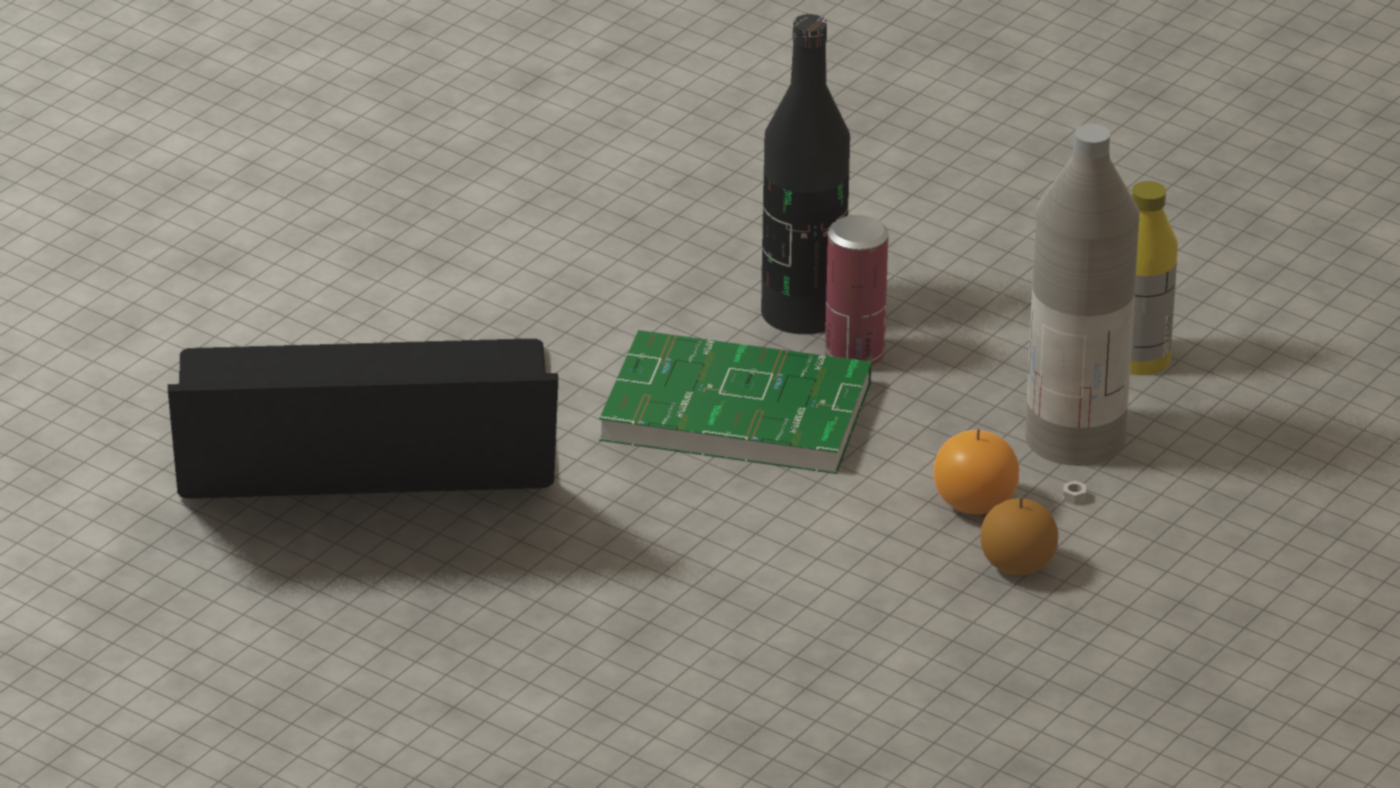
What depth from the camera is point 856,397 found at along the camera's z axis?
5.026m

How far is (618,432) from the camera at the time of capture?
5000 mm

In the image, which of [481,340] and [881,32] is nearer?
[481,340]

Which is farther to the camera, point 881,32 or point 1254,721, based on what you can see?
point 881,32

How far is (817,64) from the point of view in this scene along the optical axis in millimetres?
5021

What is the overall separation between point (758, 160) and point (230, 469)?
0.739m

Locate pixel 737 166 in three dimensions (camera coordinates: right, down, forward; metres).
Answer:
(0.035, -0.213, 5.385)

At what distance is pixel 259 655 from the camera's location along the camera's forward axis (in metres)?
4.744

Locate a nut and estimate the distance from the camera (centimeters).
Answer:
[1074,492], 493.2 centimeters

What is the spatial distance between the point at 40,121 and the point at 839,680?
114.0 cm

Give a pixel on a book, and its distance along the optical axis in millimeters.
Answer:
[736,401], 5019 millimeters

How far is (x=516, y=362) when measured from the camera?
5.086m

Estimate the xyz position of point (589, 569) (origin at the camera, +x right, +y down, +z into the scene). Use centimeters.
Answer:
(-9.3, 14.8, 484.9)

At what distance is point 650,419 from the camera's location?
499.4 cm

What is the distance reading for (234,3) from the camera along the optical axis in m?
5.626

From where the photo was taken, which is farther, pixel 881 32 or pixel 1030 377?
pixel 881 32

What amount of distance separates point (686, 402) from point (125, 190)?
0.644 meters

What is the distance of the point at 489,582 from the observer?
4.832 m

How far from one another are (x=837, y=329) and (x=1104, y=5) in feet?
2.299
